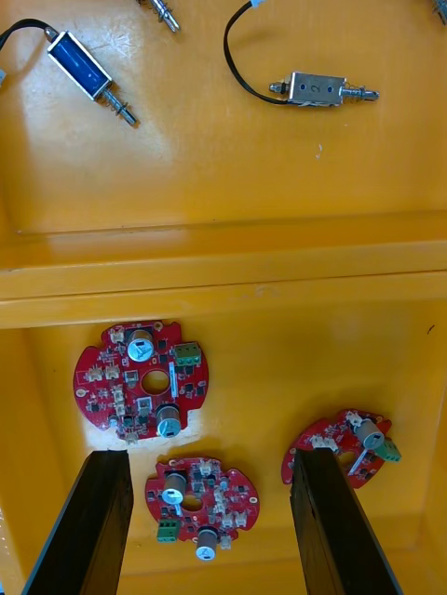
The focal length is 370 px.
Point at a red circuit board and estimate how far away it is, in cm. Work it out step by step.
Position in the image: (97, 381)
Opposite edges: (76, 397), (206, 361)
Span in pixels = sqrt((206 - 76)**2 + (397 - 361)**2) = 135 px
Physical span ~ 9.1 cm
Distance from the camera = focal length * physical span / span in pixels = 370 * 9.1 / 135 = 24.9 cm
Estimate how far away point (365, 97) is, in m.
0.203
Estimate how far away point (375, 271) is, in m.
0.177
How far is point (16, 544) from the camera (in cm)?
23.1
